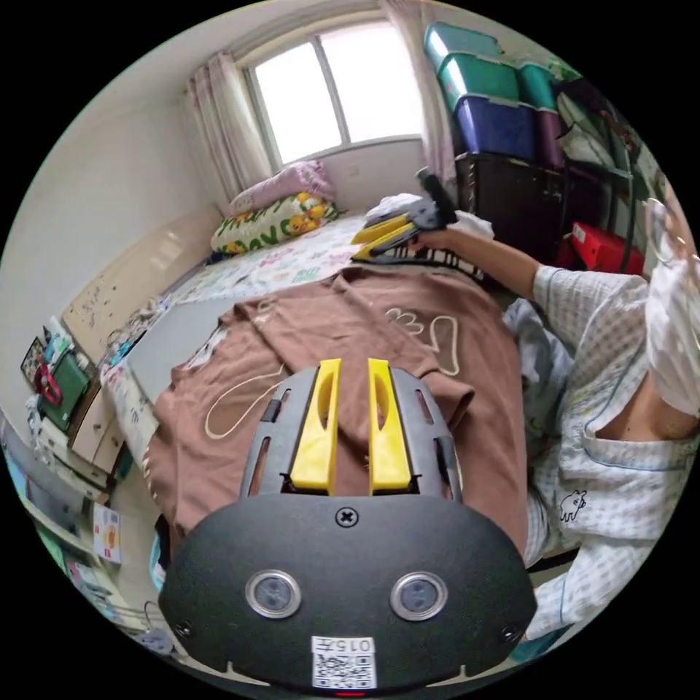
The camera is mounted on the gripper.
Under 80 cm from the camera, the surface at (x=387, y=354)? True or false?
true
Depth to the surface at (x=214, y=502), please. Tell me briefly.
Around 23.2 cm.
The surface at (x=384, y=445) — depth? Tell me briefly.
7.3 cm or so.
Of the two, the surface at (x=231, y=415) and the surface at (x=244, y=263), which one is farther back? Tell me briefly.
The surface at (x=244, y=263), I'd say.
